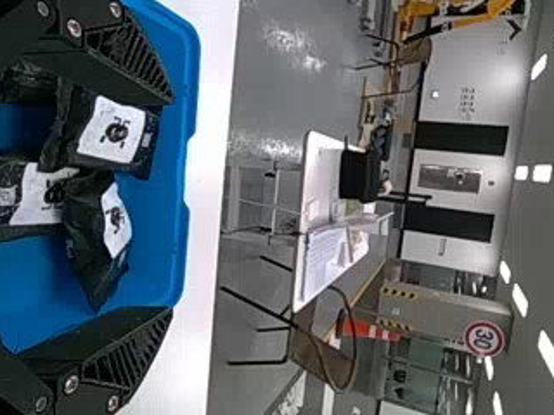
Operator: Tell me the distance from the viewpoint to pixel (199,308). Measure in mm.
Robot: About 637 millimetres from the camera.
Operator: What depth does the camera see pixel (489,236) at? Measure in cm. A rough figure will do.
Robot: 832 centimetres or so.
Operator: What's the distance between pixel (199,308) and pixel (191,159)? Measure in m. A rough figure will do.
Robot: Around 0.25 metres, point to point.
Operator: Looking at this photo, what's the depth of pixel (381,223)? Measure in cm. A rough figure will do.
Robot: Around 164 centimetres.
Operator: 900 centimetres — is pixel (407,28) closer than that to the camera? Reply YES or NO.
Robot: YES
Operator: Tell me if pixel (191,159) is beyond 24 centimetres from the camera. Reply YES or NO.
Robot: YES
